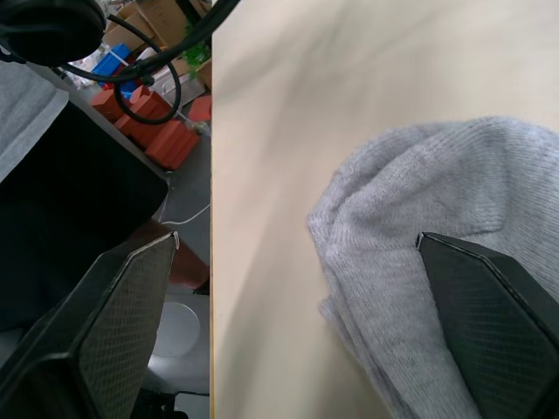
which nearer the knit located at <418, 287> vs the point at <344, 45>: the knit located at <418, 287>
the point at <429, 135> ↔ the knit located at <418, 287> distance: 4.8cm
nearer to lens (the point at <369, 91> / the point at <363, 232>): the point at <363, 232>
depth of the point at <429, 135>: 10.8cm
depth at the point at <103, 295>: 6.1cm
